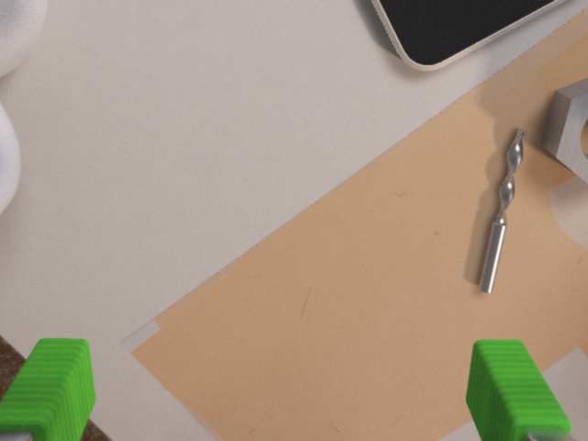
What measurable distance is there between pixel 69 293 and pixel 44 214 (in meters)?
0.03

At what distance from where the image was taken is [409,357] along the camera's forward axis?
0.839 ft

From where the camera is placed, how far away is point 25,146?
0.23m

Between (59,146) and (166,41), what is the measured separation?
0.180 feet

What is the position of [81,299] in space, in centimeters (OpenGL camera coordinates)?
(-8.2, -3.1, -25.6)

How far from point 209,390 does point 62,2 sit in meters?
0.15

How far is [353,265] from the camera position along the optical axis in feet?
0.80

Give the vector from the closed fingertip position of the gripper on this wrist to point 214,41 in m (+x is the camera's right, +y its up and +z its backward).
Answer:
(-0.024, 0.090, -0.082)

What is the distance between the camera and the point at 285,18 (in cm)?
21.4

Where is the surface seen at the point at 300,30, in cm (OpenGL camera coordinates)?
(0.2, 6.2, -21.5)

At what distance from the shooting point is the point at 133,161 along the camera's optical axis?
0.23 metres

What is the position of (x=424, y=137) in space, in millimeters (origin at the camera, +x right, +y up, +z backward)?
(45, 28, -225)

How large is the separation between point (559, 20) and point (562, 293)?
0.10m

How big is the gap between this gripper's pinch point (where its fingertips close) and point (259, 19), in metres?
0.12

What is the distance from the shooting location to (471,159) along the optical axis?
226mm

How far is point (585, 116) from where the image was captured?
20.2cm

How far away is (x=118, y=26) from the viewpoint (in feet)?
0.71

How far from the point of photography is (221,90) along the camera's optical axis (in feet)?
0.73

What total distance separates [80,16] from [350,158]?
10.2 cm
